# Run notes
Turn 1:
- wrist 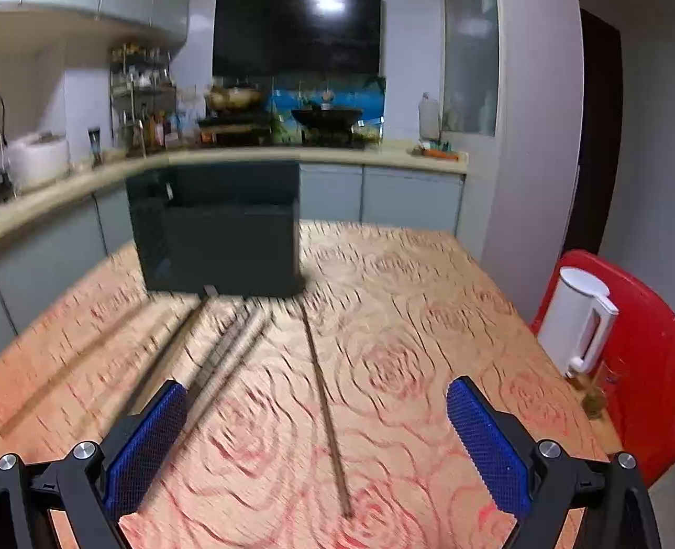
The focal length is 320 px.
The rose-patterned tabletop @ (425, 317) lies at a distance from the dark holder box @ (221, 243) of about 9.9 inches.
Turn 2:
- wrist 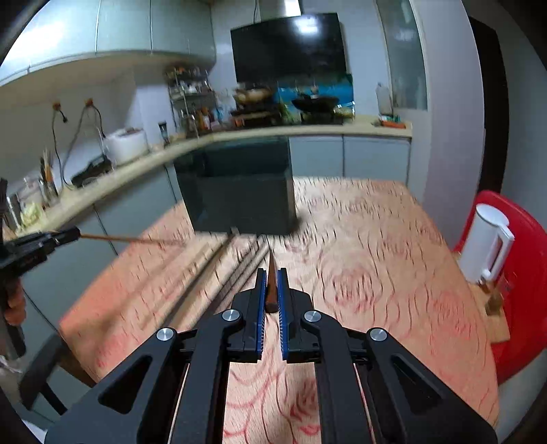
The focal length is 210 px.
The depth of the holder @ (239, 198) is 13.9 inches.
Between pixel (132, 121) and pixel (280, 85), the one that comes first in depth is pixel (132, 121).
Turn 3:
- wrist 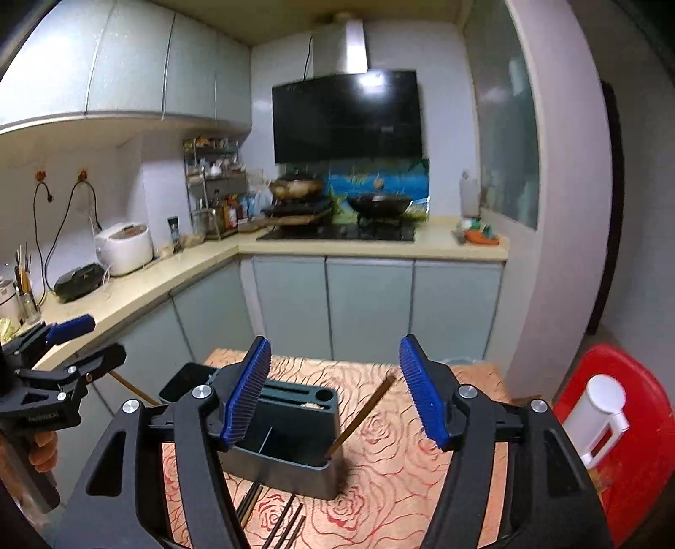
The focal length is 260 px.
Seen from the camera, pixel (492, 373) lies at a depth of 17.2 inches.
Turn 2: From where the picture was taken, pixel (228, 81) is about 58.5 inches away.
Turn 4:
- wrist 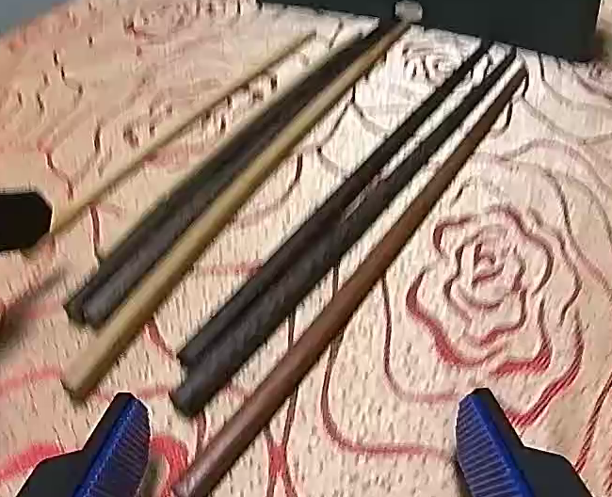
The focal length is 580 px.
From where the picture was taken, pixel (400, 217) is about 7.4 inches away.
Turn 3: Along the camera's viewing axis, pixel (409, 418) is 14.8 inches out.
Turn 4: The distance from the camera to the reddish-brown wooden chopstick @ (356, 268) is 6.7 inches.
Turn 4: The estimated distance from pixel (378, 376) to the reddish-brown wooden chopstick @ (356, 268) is 1.5 inches.
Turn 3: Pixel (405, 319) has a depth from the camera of 42.7 inches.
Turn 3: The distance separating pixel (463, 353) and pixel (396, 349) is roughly 12.9 inches.
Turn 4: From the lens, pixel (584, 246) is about 6.9 inches away.
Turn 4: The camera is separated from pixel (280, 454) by 5.0 inches.
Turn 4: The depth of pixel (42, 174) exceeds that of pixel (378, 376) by 2.8 inches.
